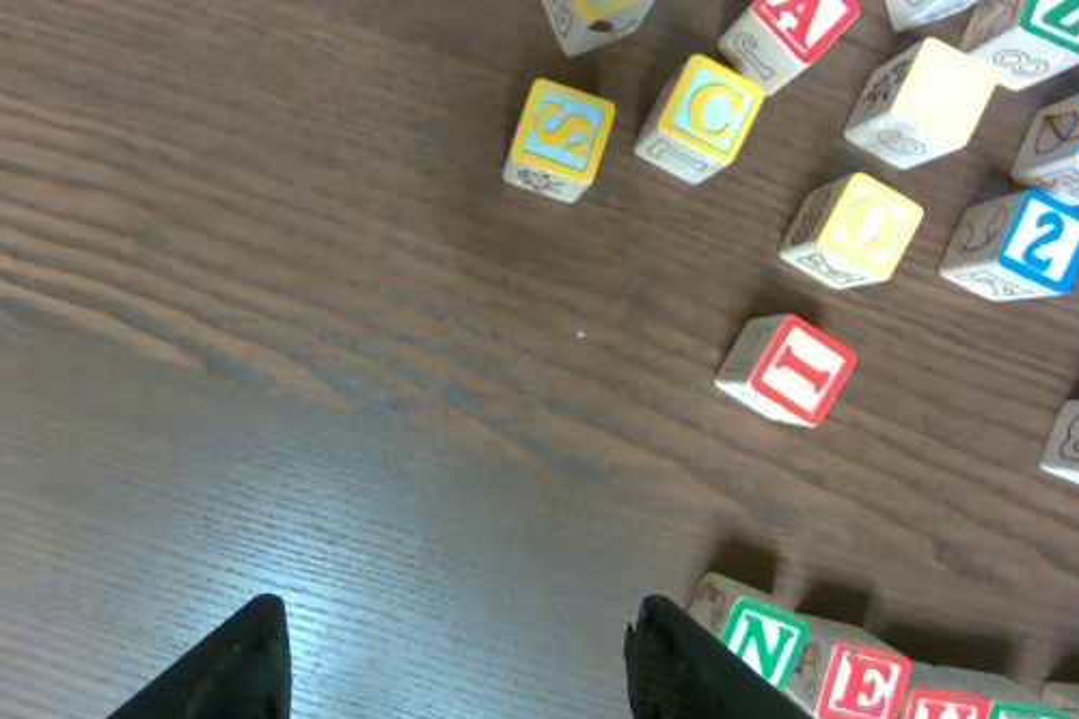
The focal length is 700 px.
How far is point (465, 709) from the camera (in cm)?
27.8
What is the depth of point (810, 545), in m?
0.28
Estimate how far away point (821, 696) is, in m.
0.25
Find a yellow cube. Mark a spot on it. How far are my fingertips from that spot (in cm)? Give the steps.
Where the fingertips would meet: at (446, 637), depth ≈ 9.5 cm
Yellow cube: at (859, 219), depth ≈ 24.5 cm
Ahead = object depth - fingertip depth = 24.5 - 9.5 = 15.0 cm
Right of the fingertips ≈ 14.4 cm
Down from the fingertips ≈ -9.4 cm
Total distance = √(ahead² + right² + down²) = √(15.0² + 14.4² + (-9.4)²) = 22.8 cm
